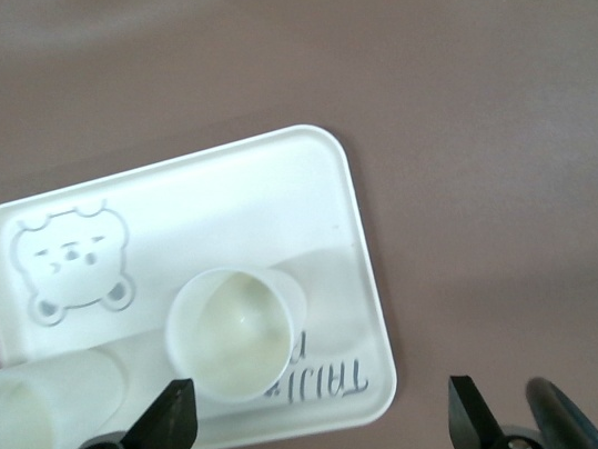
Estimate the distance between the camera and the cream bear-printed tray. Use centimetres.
33.9 cm.

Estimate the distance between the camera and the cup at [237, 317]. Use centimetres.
32.8 cm.

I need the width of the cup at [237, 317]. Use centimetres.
9.3 cm.

